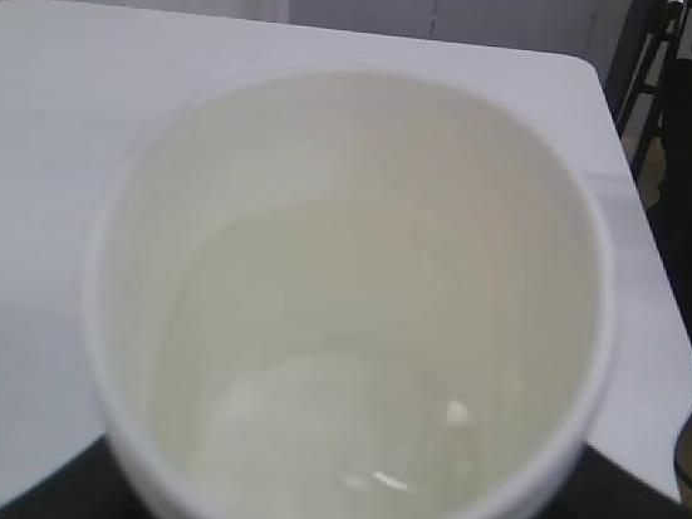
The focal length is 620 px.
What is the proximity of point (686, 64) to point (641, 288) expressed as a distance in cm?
86.9

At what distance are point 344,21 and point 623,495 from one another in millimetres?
1616

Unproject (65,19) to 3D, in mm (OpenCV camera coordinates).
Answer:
(-270, -231, 588)

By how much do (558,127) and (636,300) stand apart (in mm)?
186

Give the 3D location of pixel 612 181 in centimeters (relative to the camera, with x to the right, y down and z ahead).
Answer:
(17.2, -5.0, 40.7)

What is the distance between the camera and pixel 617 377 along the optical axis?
0.919ft

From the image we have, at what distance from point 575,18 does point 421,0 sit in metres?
0.36

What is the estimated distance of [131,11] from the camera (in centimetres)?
61.4

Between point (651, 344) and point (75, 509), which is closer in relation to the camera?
point (75, 509)

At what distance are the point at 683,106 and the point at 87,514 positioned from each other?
111.6 cm

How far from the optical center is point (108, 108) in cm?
45.4

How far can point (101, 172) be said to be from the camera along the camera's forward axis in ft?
1.27

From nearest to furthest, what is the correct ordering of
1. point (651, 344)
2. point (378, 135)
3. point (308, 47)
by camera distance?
point (378, 135) → point (651, 344) → point (308, 47)

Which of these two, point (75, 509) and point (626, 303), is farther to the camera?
point (626, 303)

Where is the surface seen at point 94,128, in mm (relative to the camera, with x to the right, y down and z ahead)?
(-177, -92, 430)

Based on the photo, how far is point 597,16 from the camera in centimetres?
141.9

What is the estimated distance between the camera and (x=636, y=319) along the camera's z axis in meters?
0.31

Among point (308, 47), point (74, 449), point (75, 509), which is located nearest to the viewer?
point (75, 509)

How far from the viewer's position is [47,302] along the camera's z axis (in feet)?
0.98

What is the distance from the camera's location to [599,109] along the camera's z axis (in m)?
0.49

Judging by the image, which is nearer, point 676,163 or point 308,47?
point 308,47

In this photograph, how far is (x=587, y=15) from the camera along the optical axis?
55.94 inches

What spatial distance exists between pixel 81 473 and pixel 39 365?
21.2 centimetres
